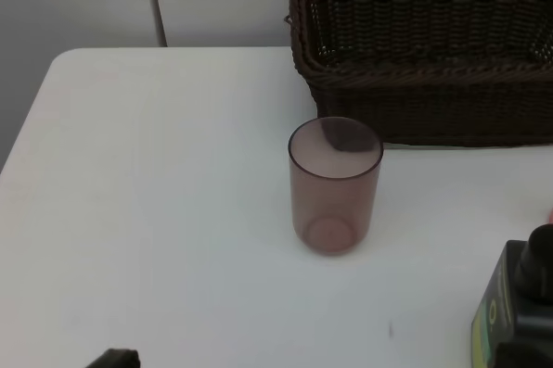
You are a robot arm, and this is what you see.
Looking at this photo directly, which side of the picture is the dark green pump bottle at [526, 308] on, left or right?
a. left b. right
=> b
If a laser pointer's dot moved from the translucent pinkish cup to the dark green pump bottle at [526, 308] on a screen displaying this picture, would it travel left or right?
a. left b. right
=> b
